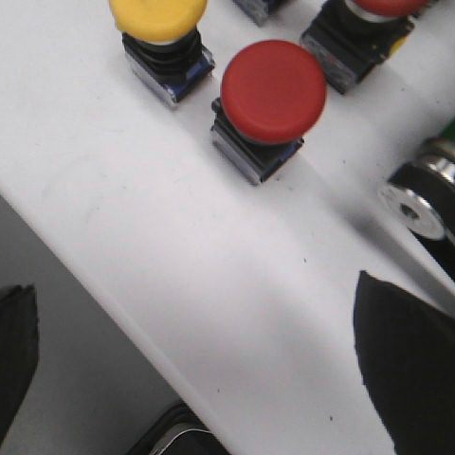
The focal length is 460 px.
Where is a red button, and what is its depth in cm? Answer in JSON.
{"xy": [273, 82], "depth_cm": 16.9}
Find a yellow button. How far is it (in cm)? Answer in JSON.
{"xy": [154, 21], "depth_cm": 17.4}
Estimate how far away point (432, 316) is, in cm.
8.7
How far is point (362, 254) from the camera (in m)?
0.230
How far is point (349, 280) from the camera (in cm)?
22.8
